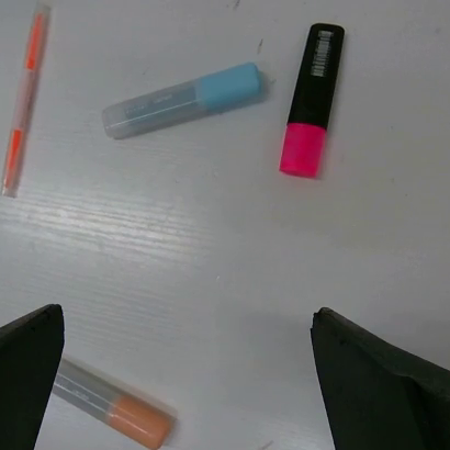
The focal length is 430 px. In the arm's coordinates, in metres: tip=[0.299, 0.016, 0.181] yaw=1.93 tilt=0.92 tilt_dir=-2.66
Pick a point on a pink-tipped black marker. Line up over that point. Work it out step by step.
Pink-tipped black marker: at (308, 117)
Where the gripper would land: (233, 295)
Error right in the image ≈ 0.053 m
Error up in the image ≈ 0.121 m
Image right, in the arm's axes = (cos(yaw), sin(yaw)) = (cos(1.93), sin(1.93)) = (-0.352, 0.936)
Image up, in the arm's axes = (-sin(yaw), cos(yaw)) = (-0.936, -0.352)
Move = error right × image right + error up × image up = 0.053 × (-0.352, 0.936) + 0.121 × (-0.936, -0.352) = (-0.132, 0.007) m
New position = tip + move = (0.299, 0.016) + (-0.132, 0.007) = (0.167, 0.023) m
Length of the move = √((-0.132)² + 0.007²) = 0.132 m
Lined up already (within 0.02 m)? 0.132 ≥ 0.02, so no
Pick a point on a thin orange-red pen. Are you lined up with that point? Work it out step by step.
Thin orange-red pen: at (41, 21)
Where the gripper would land: (233, 295)
Error right in the image ≈ -0.151 m
Error up in the image ≈ 0.216 m
Image right, in the arm's axes = (cos(yaw), sin(yaw)) = (cos(1.93), sin(1.93)) = (-0.352, 0.936)
Image up, in the arm's axes = (-sin(yaw), cos(yaw)) = (-0.936, -0.352)
Move = error right × image right + error up × image up = -0.151 × (-0.352, 0.936) + 0.216 × (-0.936, -0.352) = (-0.149, -0.217) m
New position = tip + move = (0.299, 0.016) + (-0.149, -0.217) = (0.150, -0.201) m
Length of the move = √((-0.149)² + (-0.217)²) = 0.263 m
Lined up (within 0.02 m)? 0.263 ≥ 0.02, so no
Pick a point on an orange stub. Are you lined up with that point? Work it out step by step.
Orange stub: at (133, 417)
Where the gripper would land: (233, 295)
Error right in the image ≈ -0.071 m
Error up in the image ≈ -0.088 m
Image right, in the arm's axes = (cos(yaw), sin(yaw)) = (cos(1.93), sin(1.93)) = (-0.352, 0.936)
Image up, in the arm's axes = (-sin(yaw), cos(yaw)) = (-0.936, -0.352)
Move = error right × image right + error up × image up = -0.071 × (-0.352, 0.936) + (-0.088) × (-0.936, -0.352) = (0.107, -0.035) m
New position = tip + move = (0.299, 0.016) + (0.107, -0.035) = (0.406, -0.019) m
Length of the move = √(0.107² + (-0.035)²) = 0.113 m
Lined up (within 0.02 m)? 0.113 ≥ 0.02, so no
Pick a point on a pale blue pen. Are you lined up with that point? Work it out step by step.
Pale blue pen: at (223, 90)
Where the gripper would land: (233, 295)
Error right in the image ≈ -0.005 m
Error up in the image ≈ 0.143 m
Image right, in the arm's axes = (cos(yaw), sin(yaw)) = (cos(1.93), sin(1.93)) = (-0.352, 0.936)
Image up, in the arm's axes = (-sin(yaw), cos(yaw)) = (-0.936, -0.352)
Move = error right × image right + error up × image up = -0.005 × (-0.352, 0.936) + 0.143 × (-0.936, -0.352) = (-0.132, -0.055) m
New position = tip + move = (0.299, 0.016) + (-0.132, -0.055) = (0.167, -0.039) m
Length of the move = √((-0.132)² + (-0.055)²) = 0.143 m
Lined up (within 0.02 m)? 0.143 ≥ 0.02, so no
